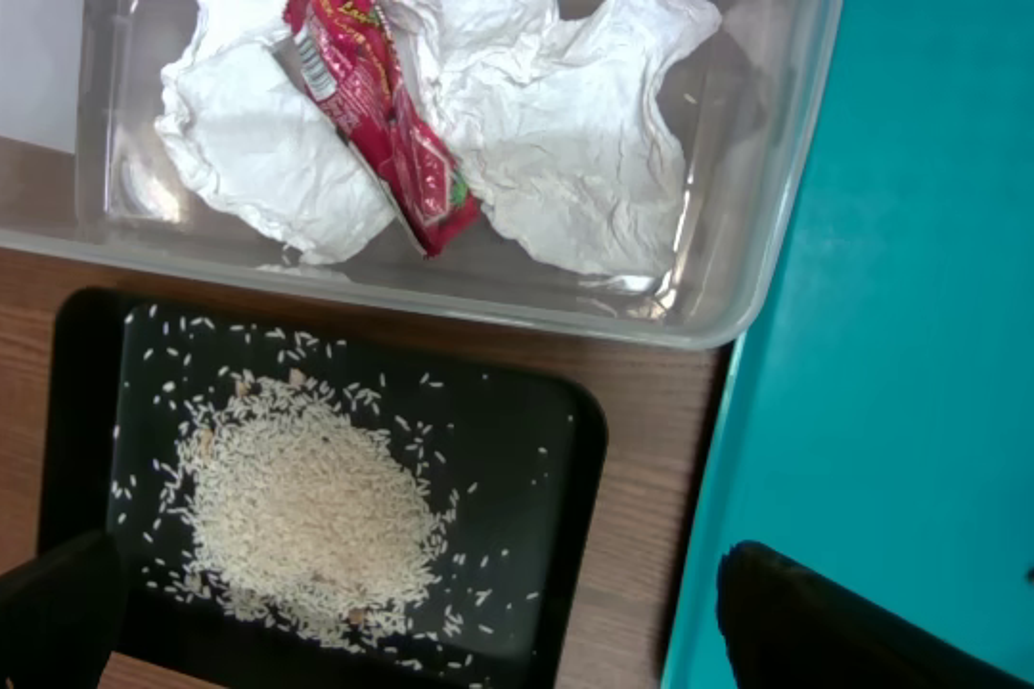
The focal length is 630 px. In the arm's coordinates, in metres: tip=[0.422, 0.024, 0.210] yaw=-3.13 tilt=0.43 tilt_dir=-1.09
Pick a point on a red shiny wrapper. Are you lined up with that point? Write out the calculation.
Red shiny wrapper: at (387, 134)
Where the gripper would land: (509, 383)
Gap right in the picture ≈ -0.052 m
Gap up in the picture ≈ 0.111 m
Picture right, in the arm's axes = (cos(yaw), sin(yaw)) = (cos(-3.13), sin(-3.13)) = (-1.000, -0.012)
Picture up, in the arm's axes = (-sin(yaw), cos(yaw)) = (0.012, -1.000)
Move = gap right · picture right + gap up · picture up = -0.052 · (-1.000, -0.012) + 0.111 · (0.012, -1.000) = (0.053, -0.110) m
New position = tip + move = (0.422, 0.024) + (0.053, -0.110) = (0.475, -0.086) m
Distance to move = √(0.053² + (-0.110)²) = 0.122 m
Lined up (within 0.02 m)? 0.122 ≥ 0.02, so no
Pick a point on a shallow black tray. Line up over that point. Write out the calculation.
Shallow black tray: at (548, 460)
Where the gripper would land: (509, 383)
Gap right in the picture ≈ 0.021 m
Gap up in the picture ≈ -0.036 m
Picture right, in the arm's axes = (cos(yaw), sin(yaw)) = (cos(-3.13), sin(-3.13)) = (-1.000, -0.012)
Picture up, in the arm's axes = (-sin(yaw), cos(yaw)) = (0.012, -1.000)
Move = gap right · picture right + gap up · picture up = 0.021 · (-1.000, -0.012) + (-0.036) · (0.012, -1.000) = (-0.021, 0.036) m
New position = tip + move = (0.422, 0.024) + (-0.021, 0.036) = (0.401, 0.060) m
Distance to move = √((-0.021)² + 0.036²) = 0.042 m
Lined up before moving (within 0.02 m)? 0.042 ≥ 0.02, so no
